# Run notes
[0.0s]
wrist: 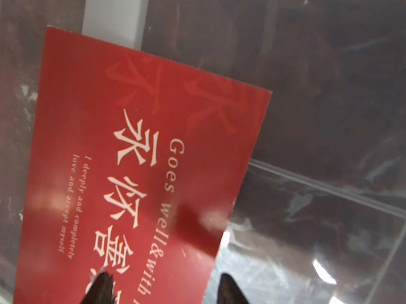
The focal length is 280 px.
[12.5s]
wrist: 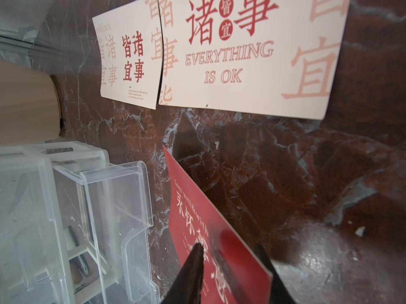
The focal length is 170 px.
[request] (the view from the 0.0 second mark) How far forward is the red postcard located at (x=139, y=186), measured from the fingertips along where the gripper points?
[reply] roughly 3.0 cm
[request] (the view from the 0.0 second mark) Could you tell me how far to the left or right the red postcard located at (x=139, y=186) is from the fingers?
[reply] left: 1.0 cm
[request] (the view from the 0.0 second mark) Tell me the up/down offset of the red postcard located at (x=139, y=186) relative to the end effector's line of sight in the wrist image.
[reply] up: 1.5 cm
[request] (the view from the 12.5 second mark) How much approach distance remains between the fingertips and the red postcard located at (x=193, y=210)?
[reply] roughly 2.8 cm
